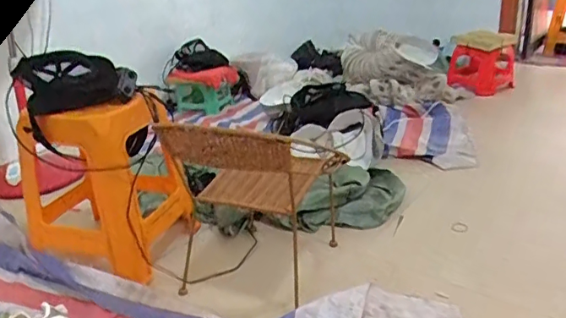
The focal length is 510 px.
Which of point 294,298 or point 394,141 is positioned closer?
point 294,298

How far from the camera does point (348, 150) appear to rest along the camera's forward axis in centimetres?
186.8

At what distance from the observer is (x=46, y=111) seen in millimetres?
1290

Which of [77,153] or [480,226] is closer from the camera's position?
[77,153]

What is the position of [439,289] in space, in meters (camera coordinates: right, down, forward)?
(0.403, 0.336, 1.324)

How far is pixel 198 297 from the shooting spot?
1.313 metres

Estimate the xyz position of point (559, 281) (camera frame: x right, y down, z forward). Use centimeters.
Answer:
(73.6, 32.5, 136.8)

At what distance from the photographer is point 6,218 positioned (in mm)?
1610

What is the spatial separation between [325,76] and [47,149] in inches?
56.46

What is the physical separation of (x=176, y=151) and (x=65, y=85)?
407mm

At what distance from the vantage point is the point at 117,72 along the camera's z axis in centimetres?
133.8

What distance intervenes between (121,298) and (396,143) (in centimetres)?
127.6

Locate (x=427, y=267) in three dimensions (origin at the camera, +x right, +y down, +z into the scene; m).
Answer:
(0.387, 0.290, 1.374)

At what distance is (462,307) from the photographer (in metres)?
1.250

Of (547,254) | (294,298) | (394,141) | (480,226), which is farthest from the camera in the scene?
(394,141)

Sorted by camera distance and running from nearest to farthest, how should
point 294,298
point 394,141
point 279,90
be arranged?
1. point 294,298
2. point 394,141
3. point 279,90

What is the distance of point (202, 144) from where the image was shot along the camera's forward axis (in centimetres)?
103.7

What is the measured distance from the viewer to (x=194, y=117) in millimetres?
2504

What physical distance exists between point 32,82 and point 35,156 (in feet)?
0.603

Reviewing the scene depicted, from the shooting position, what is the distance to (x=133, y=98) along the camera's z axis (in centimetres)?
131.0

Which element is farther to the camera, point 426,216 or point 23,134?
point 426,216

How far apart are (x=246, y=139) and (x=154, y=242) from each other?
0.666 m

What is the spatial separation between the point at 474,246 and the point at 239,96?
4.921 feet
